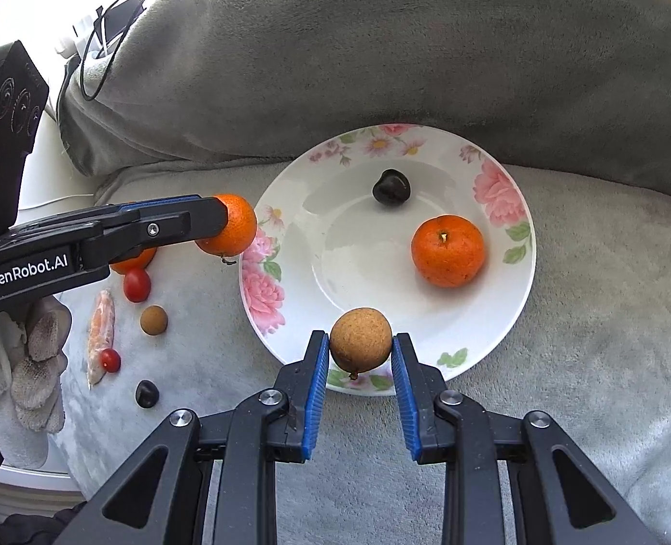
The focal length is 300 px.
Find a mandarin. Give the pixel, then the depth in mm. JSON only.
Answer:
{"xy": [448, 251], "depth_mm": 141}

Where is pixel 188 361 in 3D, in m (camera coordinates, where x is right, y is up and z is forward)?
(-0.116, -0.070, 0.207)

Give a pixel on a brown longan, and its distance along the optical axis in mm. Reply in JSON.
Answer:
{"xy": [361, 345], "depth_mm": 111}

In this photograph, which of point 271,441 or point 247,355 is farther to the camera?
point 247,355

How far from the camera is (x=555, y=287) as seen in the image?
0.145m

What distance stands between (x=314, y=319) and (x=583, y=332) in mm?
166

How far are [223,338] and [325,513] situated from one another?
13.9 cm

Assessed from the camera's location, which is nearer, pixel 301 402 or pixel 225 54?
pixel 301 402

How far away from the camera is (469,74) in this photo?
0.133 meters

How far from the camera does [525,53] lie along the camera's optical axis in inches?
4.08

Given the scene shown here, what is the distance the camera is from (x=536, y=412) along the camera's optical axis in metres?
0.063

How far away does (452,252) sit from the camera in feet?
0.462

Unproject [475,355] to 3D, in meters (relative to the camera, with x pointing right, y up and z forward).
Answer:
(0.064, -0.039, 0.123)

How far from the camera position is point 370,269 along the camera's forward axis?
18.7cm

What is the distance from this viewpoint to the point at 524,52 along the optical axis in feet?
0.339

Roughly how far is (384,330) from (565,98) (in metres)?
0.174

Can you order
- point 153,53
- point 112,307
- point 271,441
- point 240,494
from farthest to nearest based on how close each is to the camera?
point 112,307
point 153,53
point 271,441
point 240,494

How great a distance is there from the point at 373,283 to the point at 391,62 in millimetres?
138

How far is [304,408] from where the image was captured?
7.8 cm

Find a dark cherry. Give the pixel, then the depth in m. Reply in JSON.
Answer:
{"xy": [391, 187], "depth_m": 0.184}
